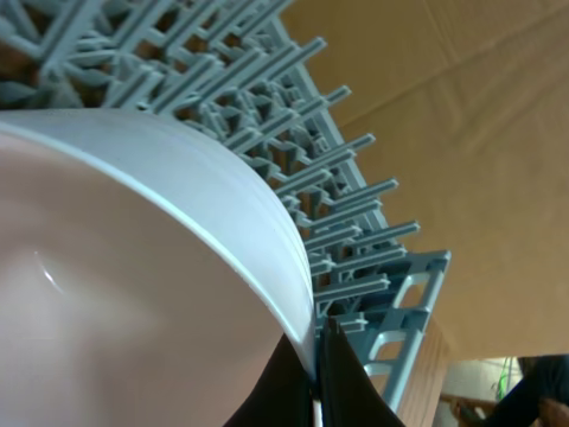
Give me the direct distance from pixel (421,65) to pixel (44,100). Answer in inches. A rough figure will do.
15
Give me the direct distance from pixel (424,192) to pixel (66,409). Answer in inches. A rough figure will do.
18
Give me the direct distance from pixel (470,189) to pixel (5,87). Answer in inches. A rough figure will do.
18
Looking at this photo, what's the depth of pixel (470,189), in inches? A rough figure will do.
18
Which is farther out, pixel (44,100) or pixel (66,409)?
pixel (44,100)
Assess if pixel (421,65) is at a larger distance from the camera than pixel (5,87). Write 1 for yes and 0 for no.
1
Range to pixel (420,192), in inches? A rough figure will do.
19
